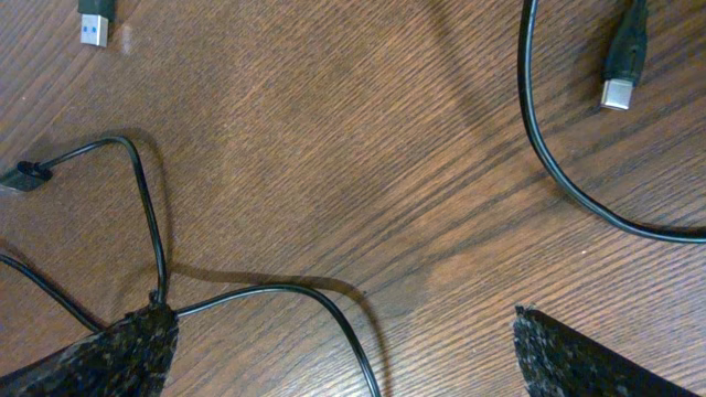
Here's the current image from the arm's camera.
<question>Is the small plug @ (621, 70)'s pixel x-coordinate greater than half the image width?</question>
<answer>yes</answer>
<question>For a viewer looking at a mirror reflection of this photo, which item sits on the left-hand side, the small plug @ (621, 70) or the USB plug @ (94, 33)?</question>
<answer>the small plug</answer>
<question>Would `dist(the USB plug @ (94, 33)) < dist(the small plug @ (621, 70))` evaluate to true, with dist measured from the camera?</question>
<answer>no</answer>
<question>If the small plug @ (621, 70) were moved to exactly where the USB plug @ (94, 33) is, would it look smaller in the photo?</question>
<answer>yes</answer>
